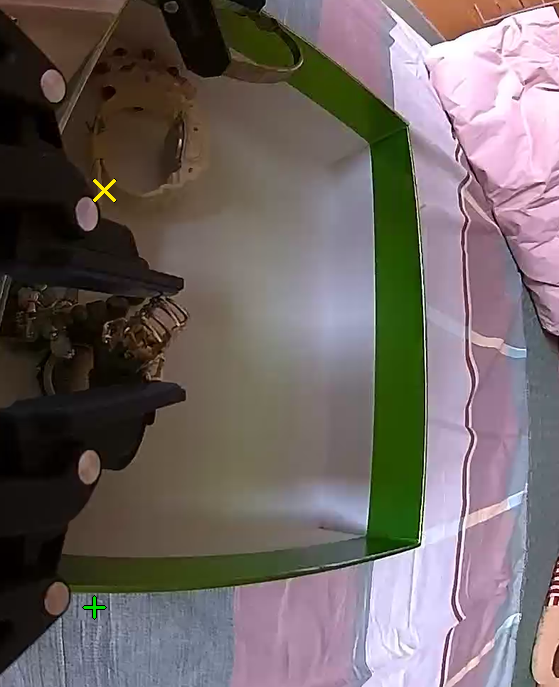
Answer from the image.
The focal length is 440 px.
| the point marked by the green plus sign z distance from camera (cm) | 16.0 |
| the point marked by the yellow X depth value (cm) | 19.8 |
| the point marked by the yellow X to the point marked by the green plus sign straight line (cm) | 20.1 |
